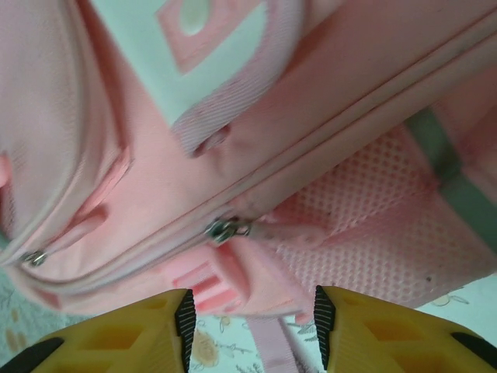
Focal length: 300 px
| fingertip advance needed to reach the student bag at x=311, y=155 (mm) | 26 |
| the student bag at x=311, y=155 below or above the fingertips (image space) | above |
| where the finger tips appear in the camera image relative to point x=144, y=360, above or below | above |
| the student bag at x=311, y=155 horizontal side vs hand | right |
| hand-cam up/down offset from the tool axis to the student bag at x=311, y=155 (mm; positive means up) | 38 |
